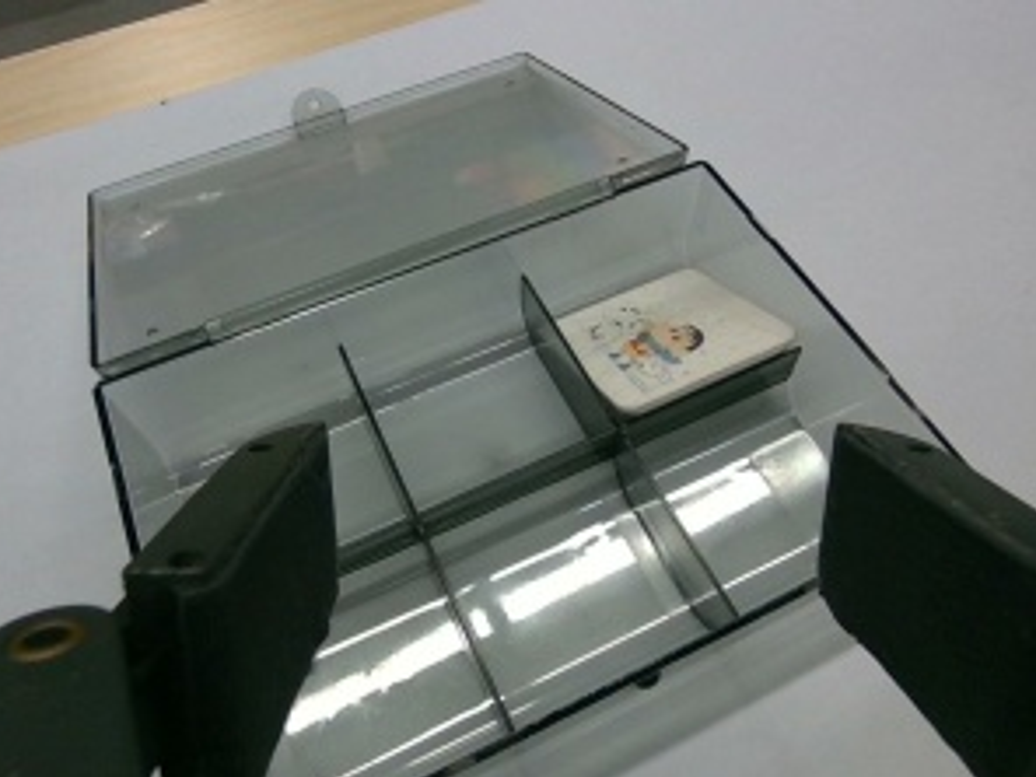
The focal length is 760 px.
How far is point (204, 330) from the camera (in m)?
0.201
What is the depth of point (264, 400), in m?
0.226
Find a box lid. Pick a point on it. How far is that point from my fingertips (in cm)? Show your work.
Where the fingertips would meet: at (587, 463), depth ~ 11.2 cm
Box lid: at (274, 222), depth ~ 26.7 cm
Ahead = object depth - fingertip depth = 26.7 - 11.2 = 15.5 cm
Right of the fingertips ~ -9.5 cm
Down from the fingertips ~ -7.6 cm
Straight-line distance = sqrt(ahead**2 + right**2 + down**2) = sqrt(15.5**2 + (-9.5)**2 + (-7.6)**2) = 19.7 cm
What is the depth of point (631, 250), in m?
0.250
